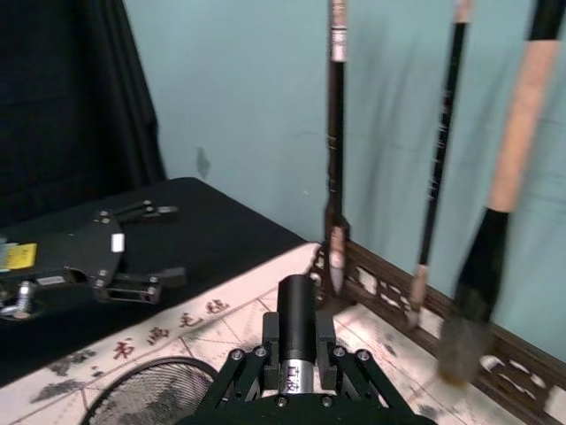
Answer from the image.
Next: depth of the spot at pixel [80, 55] minus depth of the spot at pixel [535, 305].
Around 50.9cm.
Next: depth of the spot at pixel [361, 160] minus depth of the spot at pixel [133, 360].
Around 6.1cm.
Next: depth of the spot at pixel [302, 216] minus depth of the spot at pixel [392, 98].
Around 18.6cm.
What's the distance from my viewpoint to the spot at pixel [437, 50]?
Around 30.7cm.
